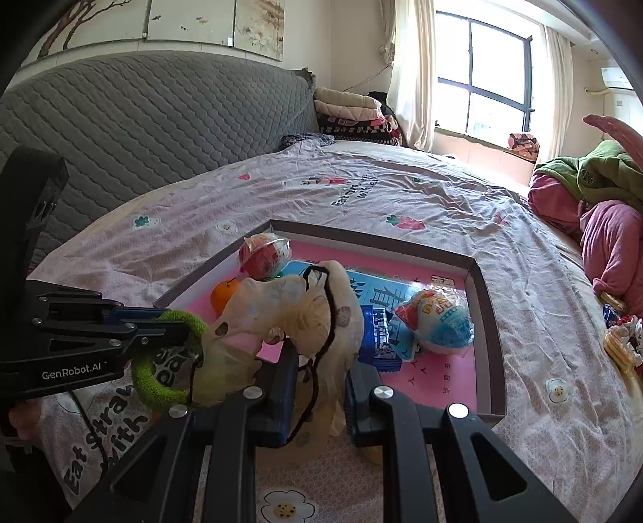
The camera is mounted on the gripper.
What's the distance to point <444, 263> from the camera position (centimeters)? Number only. 29.5
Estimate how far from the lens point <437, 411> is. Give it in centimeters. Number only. 6.7
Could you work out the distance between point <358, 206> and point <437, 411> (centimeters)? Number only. 45.8
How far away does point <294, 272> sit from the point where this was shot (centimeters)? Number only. 29.7
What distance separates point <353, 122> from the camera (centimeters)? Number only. 157.9
